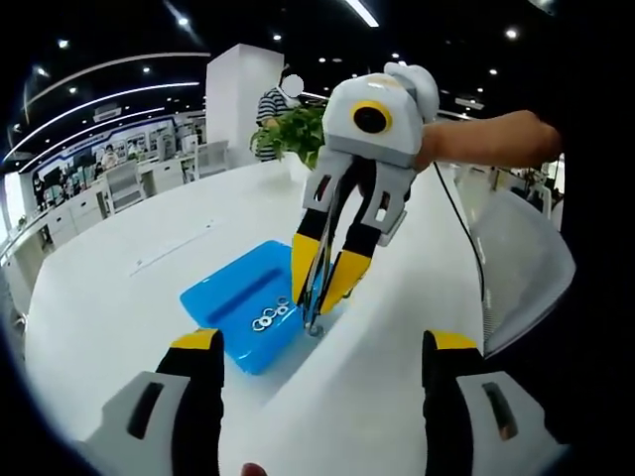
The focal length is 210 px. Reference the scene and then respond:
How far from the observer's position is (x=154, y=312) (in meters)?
0.224

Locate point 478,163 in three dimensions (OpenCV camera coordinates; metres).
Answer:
(0.210, -0.100, 0.209)

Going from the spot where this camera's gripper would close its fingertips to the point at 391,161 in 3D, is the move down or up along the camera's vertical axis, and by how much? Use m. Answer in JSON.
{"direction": "up", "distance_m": 0.119}

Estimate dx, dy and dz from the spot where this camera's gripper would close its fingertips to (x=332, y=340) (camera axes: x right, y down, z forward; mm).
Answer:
(10, 62, 109)

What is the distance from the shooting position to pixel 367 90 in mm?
107

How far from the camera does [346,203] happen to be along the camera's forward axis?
24.10 inches

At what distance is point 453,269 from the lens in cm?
34.1

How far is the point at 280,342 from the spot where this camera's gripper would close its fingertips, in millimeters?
109

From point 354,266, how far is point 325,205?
0.051 m

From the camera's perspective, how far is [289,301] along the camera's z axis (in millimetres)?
273

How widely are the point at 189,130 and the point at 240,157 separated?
2543 millimetres

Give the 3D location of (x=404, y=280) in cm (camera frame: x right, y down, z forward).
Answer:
(13.6, 6.9, 32.1)

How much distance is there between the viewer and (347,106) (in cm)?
11.9

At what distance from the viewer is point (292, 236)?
0.437 metres

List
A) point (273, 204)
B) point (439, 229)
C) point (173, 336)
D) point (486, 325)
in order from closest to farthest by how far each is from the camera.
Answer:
point (173, 336) < point (486, 325) < point (439, 229) < point (273, 204)

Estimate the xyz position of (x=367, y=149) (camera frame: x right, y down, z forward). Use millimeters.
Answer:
(36, -69, 150)

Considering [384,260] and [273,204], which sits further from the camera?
[273,204]

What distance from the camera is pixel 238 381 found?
168 mm

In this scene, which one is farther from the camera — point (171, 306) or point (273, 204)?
point (273, 204)

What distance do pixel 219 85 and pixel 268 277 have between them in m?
3.693

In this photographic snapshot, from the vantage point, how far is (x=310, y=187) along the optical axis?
16.3 centimetres

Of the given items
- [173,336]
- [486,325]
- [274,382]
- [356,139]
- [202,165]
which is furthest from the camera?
[202,165]

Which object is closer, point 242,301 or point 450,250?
point 242,301

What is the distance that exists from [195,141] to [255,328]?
3.552 meters

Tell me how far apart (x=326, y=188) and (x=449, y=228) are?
1.592 feet

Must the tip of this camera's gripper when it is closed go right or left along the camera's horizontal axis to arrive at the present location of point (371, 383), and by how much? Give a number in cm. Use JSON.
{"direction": "right", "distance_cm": 4.8}

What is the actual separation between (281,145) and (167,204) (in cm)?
49.4
